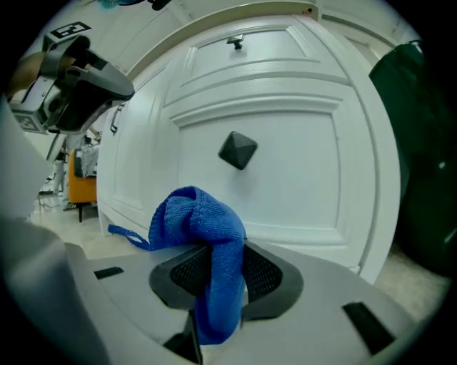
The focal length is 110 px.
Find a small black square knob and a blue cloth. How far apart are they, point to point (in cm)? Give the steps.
Small black square knob: pixel (238, 148), depth ≈ 9.5 cm
Blue cloth: pixel (189, 216), depth ≈ 7.8 cm
Offset across the image ≈ 6.9 cm
Depth offset = 9.5 − 7.8 = 1.7 cm
Straight-line distance = √(offset across the image² + depth offset²) = √(6.9² + 1.7²) = 7.1 cm
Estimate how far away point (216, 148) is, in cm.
12.3
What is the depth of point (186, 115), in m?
0.13
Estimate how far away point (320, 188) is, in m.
0.09
